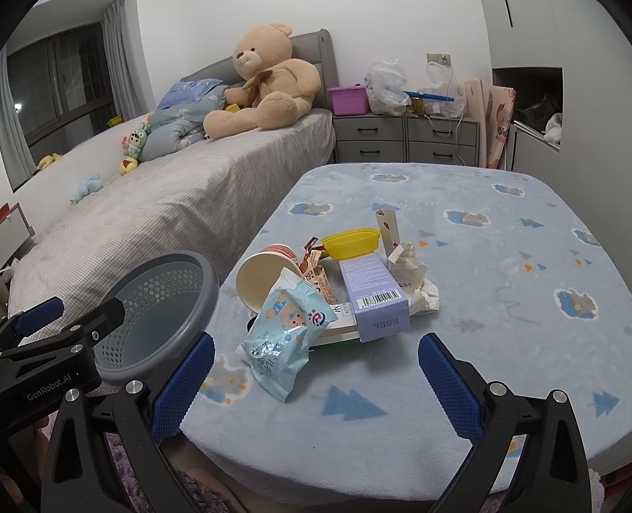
1. What's the depth to point (318, 356)? Use a full sentence.
Measured from the camera, point (318, 356) is 241 millimeters away.
2. Where along the depth axis is point (152, 255), counting from the camera? Use a full sentence.
Point (152, 255) has a depth from the camera of 493 millimeters.
3. Give me the depth of point (447, 315). Use a full sentence.
The photo places point (447, 315) at a depth of 250 millimeters.
4. Which of the two, point (419, 410) or point (393, 131), is further from the camera? Use a full sentence.
For point (419, 410) versus point (393, 131), the deeper object is point (393, 131).
5. How distant is point (447, 315) from point (152, 255)? Use a full sentence.
Taking depth into account, point (152, 255) and point (447, 315) are 573 millimeters apart.
